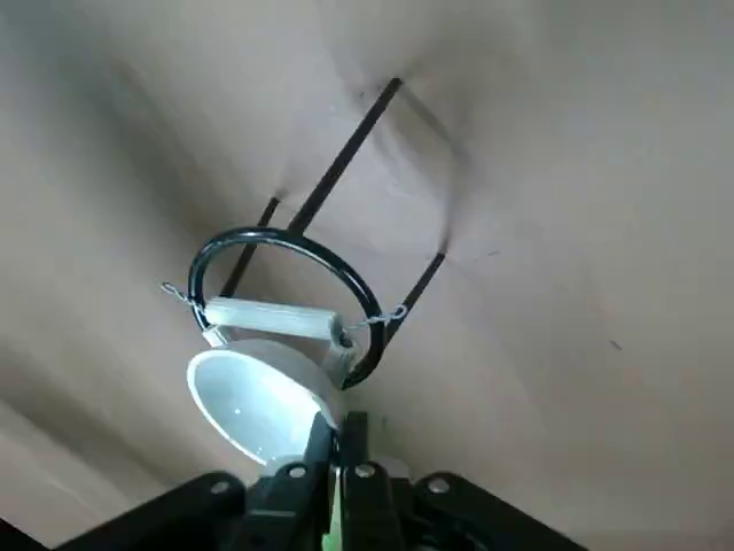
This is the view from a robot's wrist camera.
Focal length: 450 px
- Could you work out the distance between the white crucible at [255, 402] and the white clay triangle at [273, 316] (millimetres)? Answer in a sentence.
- The Euclidean distance from the white crucible at [255, 402] to the white clay triangle at [273, 316] measures 37 millimetres.
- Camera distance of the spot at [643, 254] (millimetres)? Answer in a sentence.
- The estimated depth of the spot at [643, 254] from the camera is 248 millimetres.
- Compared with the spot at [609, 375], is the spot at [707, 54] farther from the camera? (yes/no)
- no
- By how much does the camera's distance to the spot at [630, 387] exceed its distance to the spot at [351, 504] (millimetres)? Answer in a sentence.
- The depth gap between the spot at [351, 504] and the farther spot at [630, 387] is 213 millimetres.
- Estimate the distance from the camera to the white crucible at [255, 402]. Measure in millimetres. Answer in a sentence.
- The white crucible at [255, 402] has a depth from the camera of 167 millimetres.
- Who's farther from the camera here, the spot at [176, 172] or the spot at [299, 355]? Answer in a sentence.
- Out of the spot at [176, 172] and the spot at [299, 355], the one further from the camera is the spot at [176, 172].
